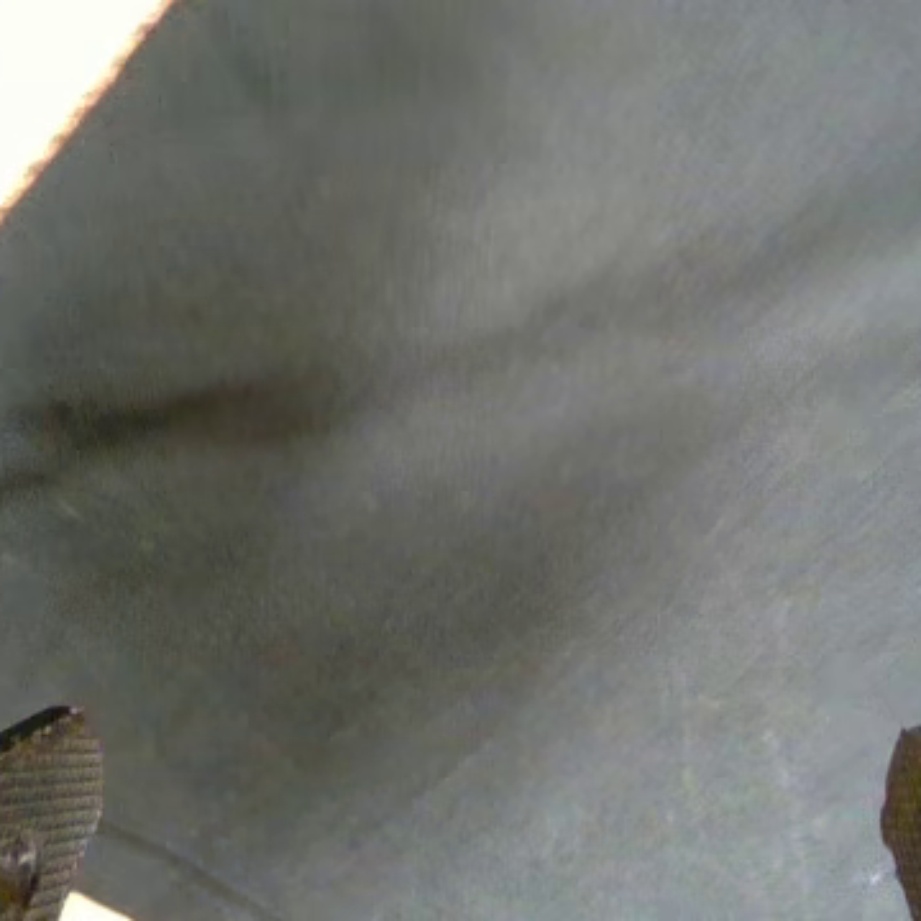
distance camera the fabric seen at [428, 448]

approximately 7.2 inches

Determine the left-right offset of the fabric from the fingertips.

left: 0.6 inches

